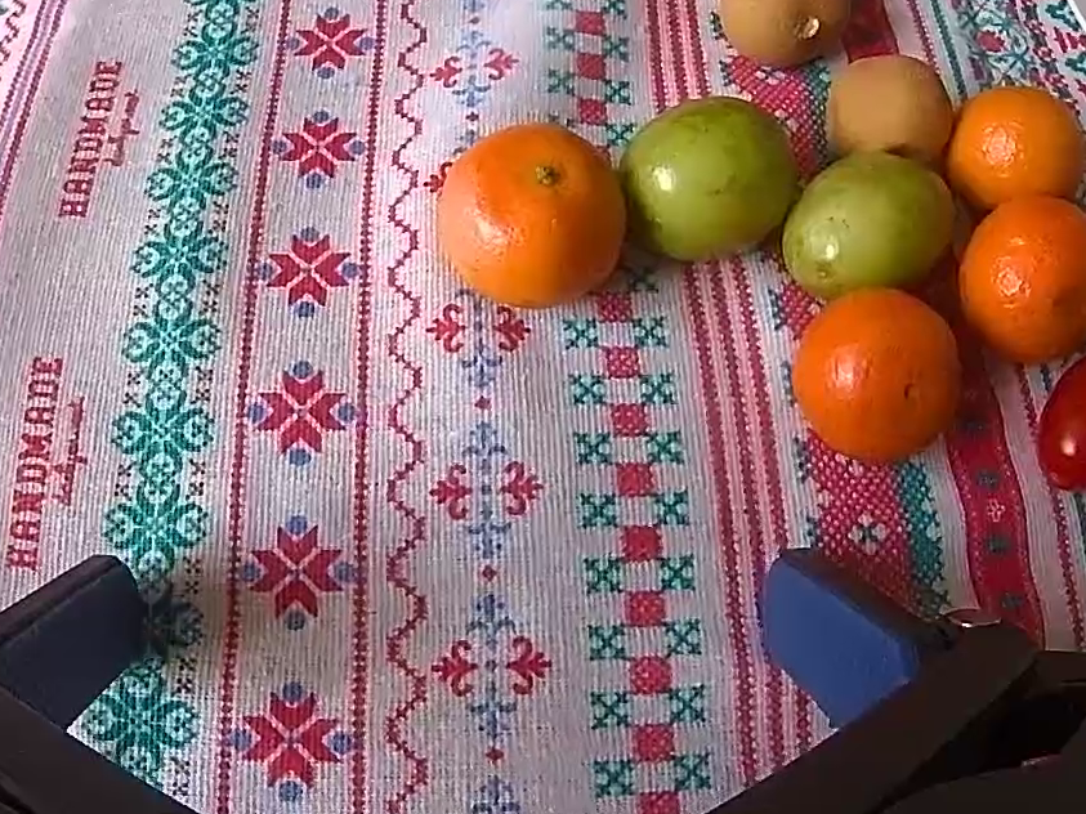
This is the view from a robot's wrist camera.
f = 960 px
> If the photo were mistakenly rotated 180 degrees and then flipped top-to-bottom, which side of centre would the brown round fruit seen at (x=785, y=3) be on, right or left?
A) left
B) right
A
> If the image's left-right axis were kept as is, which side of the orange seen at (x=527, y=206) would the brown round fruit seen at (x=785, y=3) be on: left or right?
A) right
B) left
A
